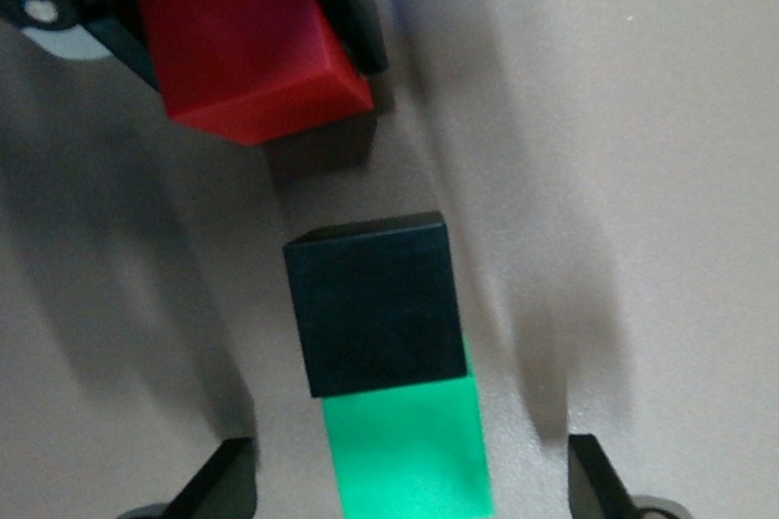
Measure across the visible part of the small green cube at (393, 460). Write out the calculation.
Real size ≈ 3.3 cm
Endpoints: (336, 470), (483, 445)
Apparent size = √((483 - 336)² + (470 - 445)²) = 149 px
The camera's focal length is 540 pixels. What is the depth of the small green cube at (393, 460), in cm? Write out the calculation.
Depth = focal length × real size / apparent size = 540 × 3.3 / 149 = 12.0 cm
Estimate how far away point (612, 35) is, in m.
0.14
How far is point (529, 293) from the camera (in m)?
0.15
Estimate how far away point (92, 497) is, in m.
0.15
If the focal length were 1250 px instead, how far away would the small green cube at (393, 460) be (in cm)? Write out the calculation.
Depth = focal length × real size / apparent size = 1250 × 3.3 / 149 = 27.7 cm
